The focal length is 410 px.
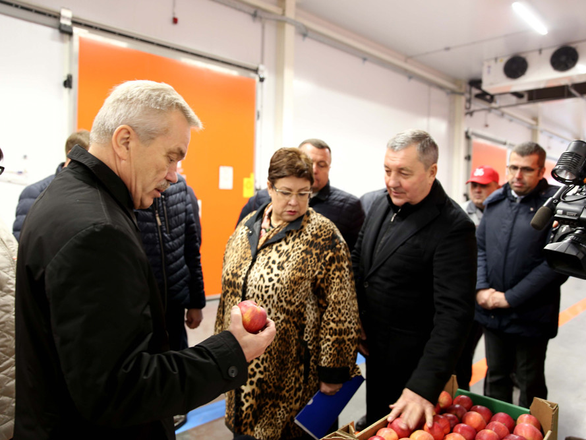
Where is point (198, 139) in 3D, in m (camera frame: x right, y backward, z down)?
(-1.07, -4.61, -0.91)

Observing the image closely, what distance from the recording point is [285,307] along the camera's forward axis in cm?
163

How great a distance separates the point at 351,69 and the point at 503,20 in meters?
2.24

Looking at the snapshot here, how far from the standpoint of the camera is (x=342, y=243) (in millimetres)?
1747

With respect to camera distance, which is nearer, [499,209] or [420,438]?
[420,438]

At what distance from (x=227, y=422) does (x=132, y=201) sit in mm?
1201

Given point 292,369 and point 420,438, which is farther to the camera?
point 292,369

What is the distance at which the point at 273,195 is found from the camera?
1.82 metres

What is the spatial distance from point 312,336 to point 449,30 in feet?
20.3

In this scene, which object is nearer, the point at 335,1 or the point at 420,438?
the point at 420,438

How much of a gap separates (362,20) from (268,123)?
2241mm

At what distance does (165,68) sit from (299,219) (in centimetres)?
334

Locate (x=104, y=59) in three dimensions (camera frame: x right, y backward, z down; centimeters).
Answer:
(-181, -388, -154)

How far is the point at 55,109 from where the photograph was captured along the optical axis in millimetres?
3650

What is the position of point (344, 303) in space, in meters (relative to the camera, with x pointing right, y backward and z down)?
(0.21, -1.67, 0.34)

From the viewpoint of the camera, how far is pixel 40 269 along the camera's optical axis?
2.67 ft

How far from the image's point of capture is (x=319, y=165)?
9.42ft

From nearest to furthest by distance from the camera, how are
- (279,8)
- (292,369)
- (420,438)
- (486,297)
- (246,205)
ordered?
1. (420,438)
2. (292,369)
3. (486,297)
4. (246,205)
5. (279,8)

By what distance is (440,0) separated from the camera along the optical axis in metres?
5.32

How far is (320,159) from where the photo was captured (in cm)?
288

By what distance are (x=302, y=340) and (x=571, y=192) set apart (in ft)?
3.64

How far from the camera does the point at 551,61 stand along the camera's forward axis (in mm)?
6661

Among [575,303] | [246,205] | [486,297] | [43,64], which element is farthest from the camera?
[575,303]
